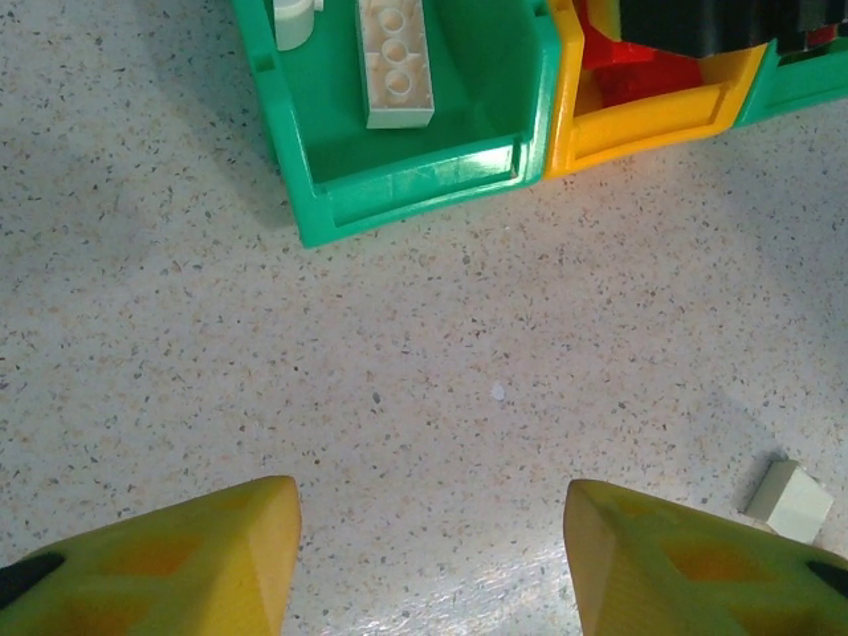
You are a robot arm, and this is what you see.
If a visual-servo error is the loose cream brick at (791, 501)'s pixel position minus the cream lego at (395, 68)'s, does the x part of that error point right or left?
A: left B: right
B
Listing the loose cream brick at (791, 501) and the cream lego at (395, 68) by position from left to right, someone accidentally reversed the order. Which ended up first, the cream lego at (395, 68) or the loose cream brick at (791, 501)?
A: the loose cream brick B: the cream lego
A
